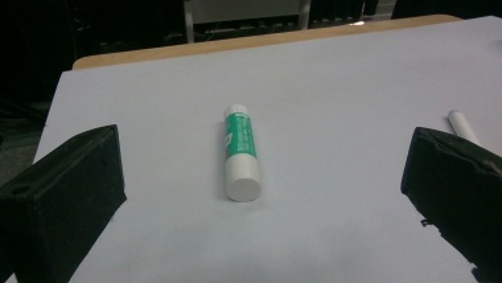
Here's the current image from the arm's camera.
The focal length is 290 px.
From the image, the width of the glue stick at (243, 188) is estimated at 2.3 cm.
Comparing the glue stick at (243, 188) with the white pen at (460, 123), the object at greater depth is the white pen.
